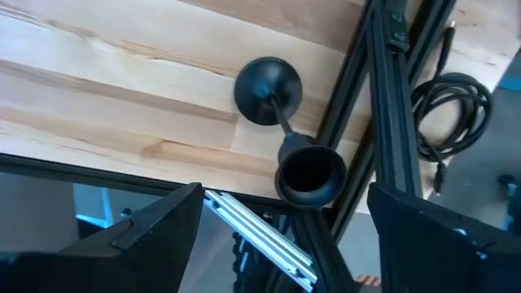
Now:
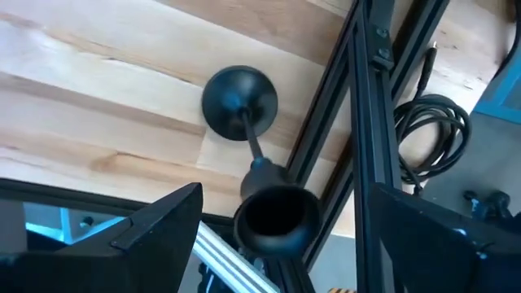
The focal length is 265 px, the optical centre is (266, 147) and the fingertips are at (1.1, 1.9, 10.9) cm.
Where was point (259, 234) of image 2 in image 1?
[294, 190]
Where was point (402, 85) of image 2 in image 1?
[420, 66]
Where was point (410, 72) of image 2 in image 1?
[428, 53]
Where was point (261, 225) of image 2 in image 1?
[296, 183]
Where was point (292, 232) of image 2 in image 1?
[321, 187]
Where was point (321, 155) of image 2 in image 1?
[344, 136]
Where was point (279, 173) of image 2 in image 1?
[308, 141]
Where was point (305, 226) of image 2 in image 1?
[332, 182]
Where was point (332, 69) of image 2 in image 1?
[352, 54]
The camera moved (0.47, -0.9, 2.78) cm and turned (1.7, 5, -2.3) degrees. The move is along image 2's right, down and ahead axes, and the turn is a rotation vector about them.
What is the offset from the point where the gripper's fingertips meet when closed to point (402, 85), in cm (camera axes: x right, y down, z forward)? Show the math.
In image 1: (420, 66)
Lens distortion: small, but the point shifts too little to triangulate reliably
Estimated depth ≈ 25.8 cm
Right of the camera ≈ 13.4 cm
Down from the camera ≈ -6.1 cm
Offset = (right, down, depth) − fingertips = (13.4, -6.1, 25.8) − (1.1, 1.9, 10.9) = (12.3, -8.0, 14.9) cm
Would closing now pinch that exact spot? no
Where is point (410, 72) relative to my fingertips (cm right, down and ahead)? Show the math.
In image 1: (428, 53)
Lens distortion: small
Without the rotation = (428, 53) rotated by (-1.7, -5, 2.3) degrees = (400, 72)
Parallax in x = 400 − 410 = -10 px
Pixels from centre = 400 − 266 = 134 px
Depth = (focal length × move right − pixels from centre × move ahead) ÷ parallax = (265 × 0.47 − 134 × 2.78) ÷ (-10) = (124.55 − 372.52) ÷ (-10) = -247.97 ÷ (-10) = 24.8 cm
Right of the camera = (x − centre x) × depth ÷ focal length = (410 − 266) × 24.8 ÷ 265 = 13.5 cm
Down from the camera = (y − centre y) × depth ÷ focal length = (72 − 147) × 24.8 ÷ 265 = -7.0 cm
Offset = (right, down, depth) − fingertips = (13.5, -7.0, 24.8) − (1.1, 1.9, 10.9) = (12.4, -8.9, 13.9) cm
Would closing now pinch that exact spot? no
